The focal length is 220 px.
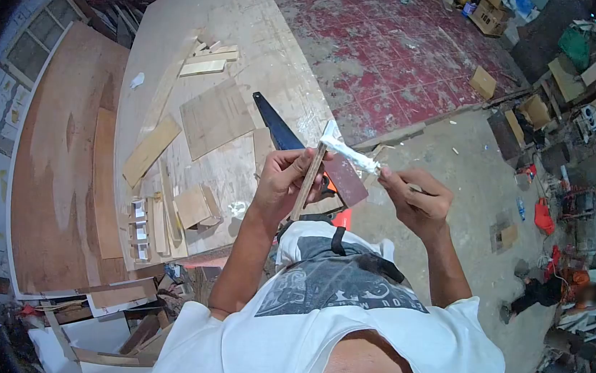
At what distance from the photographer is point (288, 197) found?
32.4 cm

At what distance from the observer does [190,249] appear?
775mm

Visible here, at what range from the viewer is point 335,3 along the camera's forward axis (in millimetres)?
1691

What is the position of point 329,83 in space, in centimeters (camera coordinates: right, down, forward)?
(23.0, -77.3, 153.4)

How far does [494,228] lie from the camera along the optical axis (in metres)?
1.337

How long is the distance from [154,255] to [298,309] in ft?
2.520

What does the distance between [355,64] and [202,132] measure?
132.6 cm

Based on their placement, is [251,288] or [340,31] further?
[340,31]

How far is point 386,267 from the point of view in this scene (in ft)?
1.229

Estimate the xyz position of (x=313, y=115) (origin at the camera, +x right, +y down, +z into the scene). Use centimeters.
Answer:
(6.2, -28.1, 85.1)

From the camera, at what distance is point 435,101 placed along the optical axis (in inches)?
56.96

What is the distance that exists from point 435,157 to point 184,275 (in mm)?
2157

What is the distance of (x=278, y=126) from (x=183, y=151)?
431 millimetres

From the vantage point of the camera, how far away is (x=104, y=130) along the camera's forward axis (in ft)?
3.866

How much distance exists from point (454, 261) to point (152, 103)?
4.375 ft

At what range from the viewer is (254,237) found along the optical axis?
32.2 cm

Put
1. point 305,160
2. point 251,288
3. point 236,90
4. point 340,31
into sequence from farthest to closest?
point 340,31
point 236,90
point 251,288
point 305,160

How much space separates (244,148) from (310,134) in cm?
26.2

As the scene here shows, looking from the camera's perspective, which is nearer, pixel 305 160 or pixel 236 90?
pixel 305 160

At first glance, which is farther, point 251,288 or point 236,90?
point 236,90

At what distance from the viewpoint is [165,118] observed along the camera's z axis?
906mm

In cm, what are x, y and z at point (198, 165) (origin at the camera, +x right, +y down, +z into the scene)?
(-41.7, -8.7, 85.5)

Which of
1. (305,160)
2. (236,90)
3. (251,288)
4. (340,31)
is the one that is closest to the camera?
(305,160)
